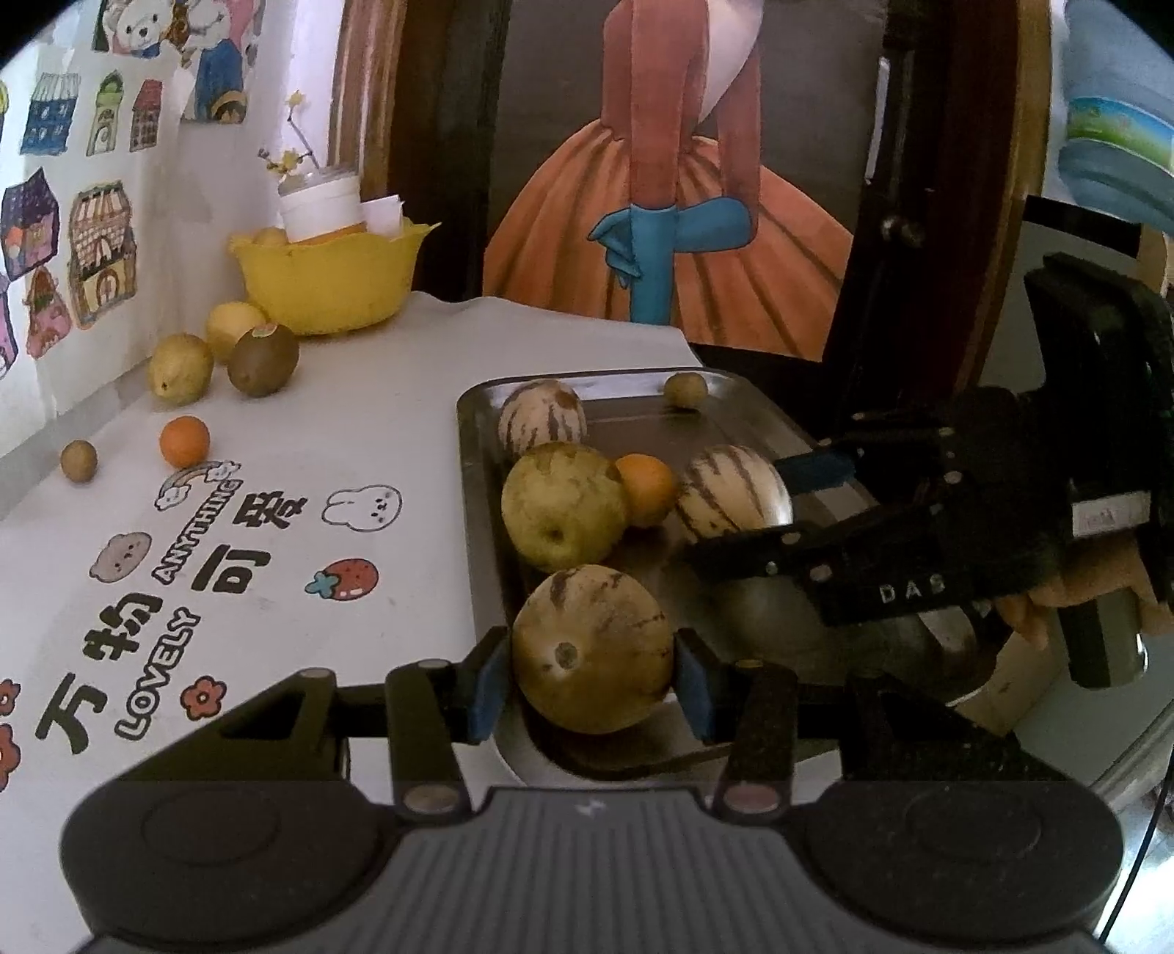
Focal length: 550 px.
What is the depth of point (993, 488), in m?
0.140
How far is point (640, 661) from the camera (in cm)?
13.7
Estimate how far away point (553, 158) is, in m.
0.685
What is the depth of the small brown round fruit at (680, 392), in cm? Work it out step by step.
Actual span ≈ 3.1 cm
Edges: (663, 392), (708, 392)
Span in pixels = 708 − 663 = 45 px
Distance = focal length × actual span / span in pixels = 550 × 3.1 / 45 = 37.9 cm
